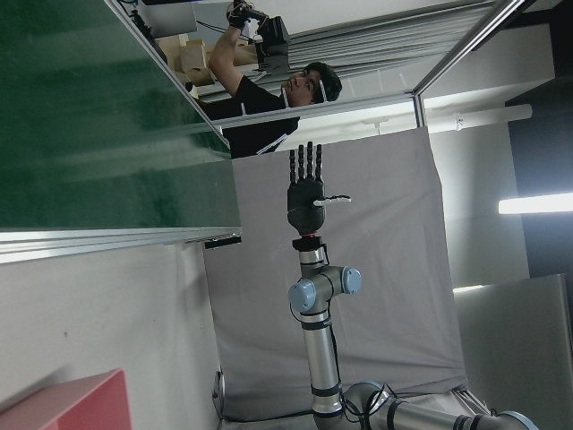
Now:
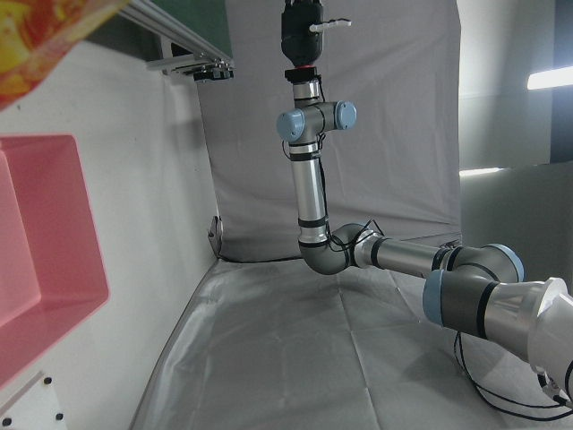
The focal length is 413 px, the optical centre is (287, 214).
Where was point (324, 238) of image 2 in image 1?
[339, 407]
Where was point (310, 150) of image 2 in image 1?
[321, 318]
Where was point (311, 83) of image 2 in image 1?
[316, 250]
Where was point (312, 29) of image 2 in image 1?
[315, 203]
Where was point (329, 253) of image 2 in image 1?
[344, 424]
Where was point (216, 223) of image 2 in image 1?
[218, 380]
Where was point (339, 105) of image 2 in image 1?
[345, 271]
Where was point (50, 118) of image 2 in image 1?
[89, 332]
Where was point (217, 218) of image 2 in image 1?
[219, 373]
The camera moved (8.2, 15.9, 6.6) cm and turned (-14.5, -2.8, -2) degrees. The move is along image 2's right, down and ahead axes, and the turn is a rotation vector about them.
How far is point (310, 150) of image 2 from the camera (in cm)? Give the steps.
Match in image 1: (321, 318)
Lens distortion: small
Corrected for the turn = (321, 318) rotated by (14.5, 2.8, 2) degrees = (338, 213)
Shift in y = 213 − 150 = 63 px
Pixels from centre = 213 − 214 = -1 px
Depth = (focal length × move down − pixels from centre × move ahead) ÷ shift = (413 × 15.9 − (-1) × 6.6) ÷ 63 = (6566.7 − (-6.6)) ÷ 63 = 6573.3 ÷ 63 = 104.3 cm
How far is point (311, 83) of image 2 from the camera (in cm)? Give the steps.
Match in image 1: (316, 250)
Lens distortion: small
Corrected for the turn = (316, 250) rotated by (14.5, 2.8, 2) degrees = (337, 146)
Shift in y = 146 − 83 = 63 px
Pixels from centre = 146 − 214 = -68 px
Depth = (focal length × move down − pixels from centre × move ahead) ÷ shift = (413 × 15.9 − (-68) × 6.6) ÷ 63 = (6566.7 − (-448.8)) ÷ 63 = 7015.5 ÷ 63 = 111.4 cm
